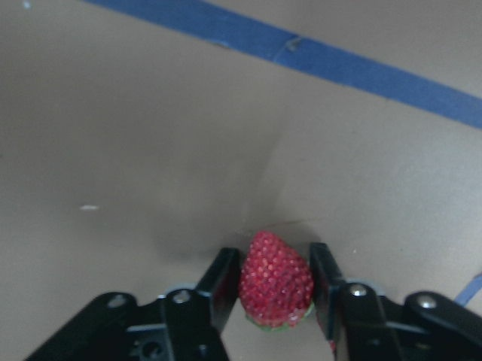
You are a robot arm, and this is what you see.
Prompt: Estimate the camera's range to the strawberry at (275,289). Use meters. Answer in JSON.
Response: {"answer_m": 0.130}

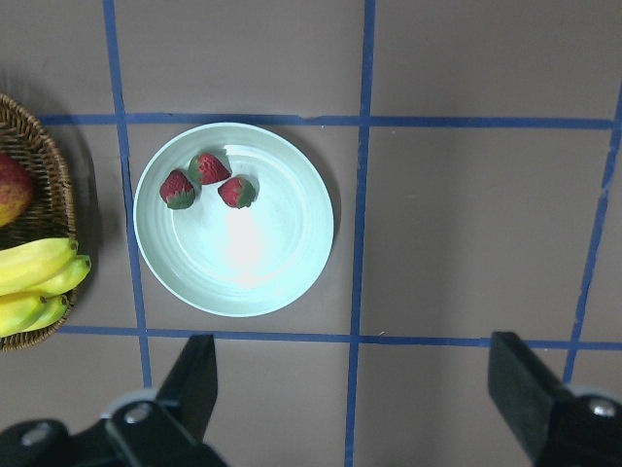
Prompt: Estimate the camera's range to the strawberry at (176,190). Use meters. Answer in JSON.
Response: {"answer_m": 0.428}

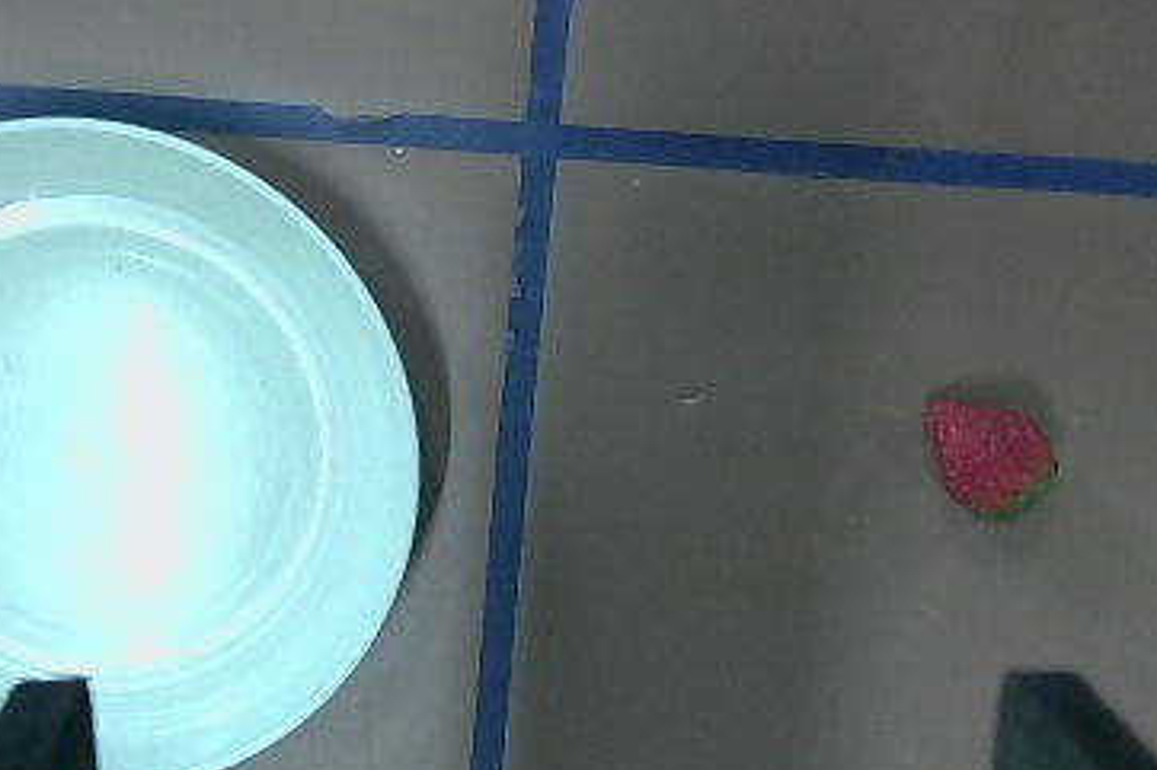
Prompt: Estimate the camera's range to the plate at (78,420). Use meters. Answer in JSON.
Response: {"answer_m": 0.441}

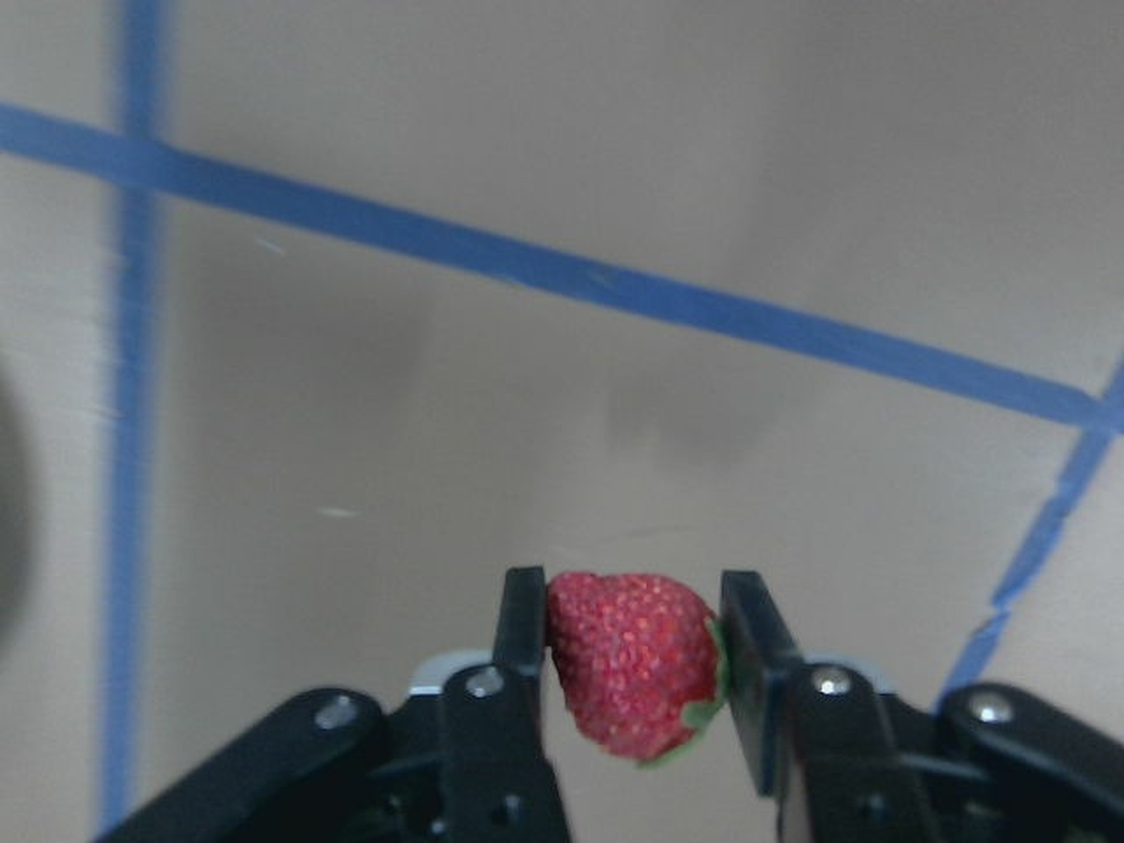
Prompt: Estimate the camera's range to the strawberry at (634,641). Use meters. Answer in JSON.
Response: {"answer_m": 0.132}

